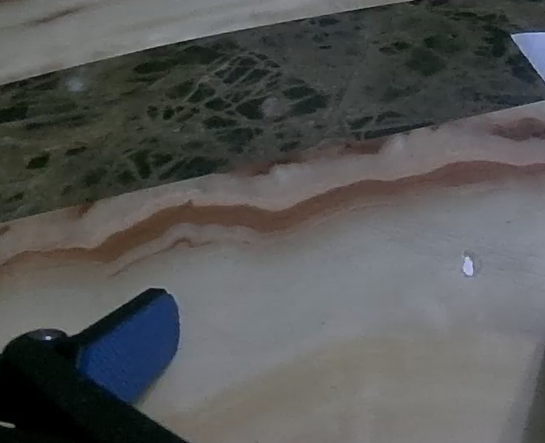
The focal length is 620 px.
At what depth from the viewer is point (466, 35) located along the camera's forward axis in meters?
0.263

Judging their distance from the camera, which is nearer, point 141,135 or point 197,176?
point 197,176

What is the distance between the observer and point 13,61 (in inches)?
11.69

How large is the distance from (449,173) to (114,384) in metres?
0.128

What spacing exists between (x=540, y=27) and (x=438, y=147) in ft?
0.360

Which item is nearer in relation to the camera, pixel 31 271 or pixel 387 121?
pixel 31 271

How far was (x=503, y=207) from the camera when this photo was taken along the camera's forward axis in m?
0.184

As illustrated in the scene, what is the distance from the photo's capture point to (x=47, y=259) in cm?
19.2

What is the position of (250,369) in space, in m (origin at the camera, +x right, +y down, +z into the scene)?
(-0.006, 0.038, 0.156)

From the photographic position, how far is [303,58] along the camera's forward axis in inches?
10.31

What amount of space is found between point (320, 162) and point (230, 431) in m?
0.101

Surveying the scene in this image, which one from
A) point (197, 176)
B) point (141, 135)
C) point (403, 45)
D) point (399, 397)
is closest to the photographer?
point (399, 397)

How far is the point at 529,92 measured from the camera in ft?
0.741

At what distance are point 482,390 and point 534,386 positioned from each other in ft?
0.043

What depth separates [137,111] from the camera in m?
0.246

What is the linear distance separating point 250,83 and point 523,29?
0.433 ft

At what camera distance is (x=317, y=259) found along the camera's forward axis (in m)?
0.179

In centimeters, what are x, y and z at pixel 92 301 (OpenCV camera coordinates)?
(-5.4, 2.4, 17.7)

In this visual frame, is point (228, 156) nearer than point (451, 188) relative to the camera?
No

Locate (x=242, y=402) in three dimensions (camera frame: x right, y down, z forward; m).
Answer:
(-0.008, 0.045, 0.149)

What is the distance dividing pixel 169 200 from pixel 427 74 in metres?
0.118

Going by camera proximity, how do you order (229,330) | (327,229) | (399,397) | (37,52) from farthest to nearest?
(37,52) → (327,229) → (229,330) → (399,397)

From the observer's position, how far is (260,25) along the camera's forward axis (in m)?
0.290
